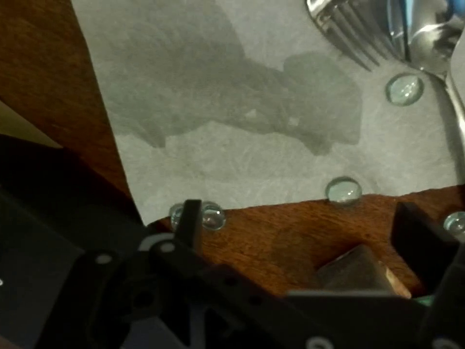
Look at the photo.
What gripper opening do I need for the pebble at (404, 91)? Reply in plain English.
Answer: The pebble at (404, 91) is approximately 0.021 metres in width.
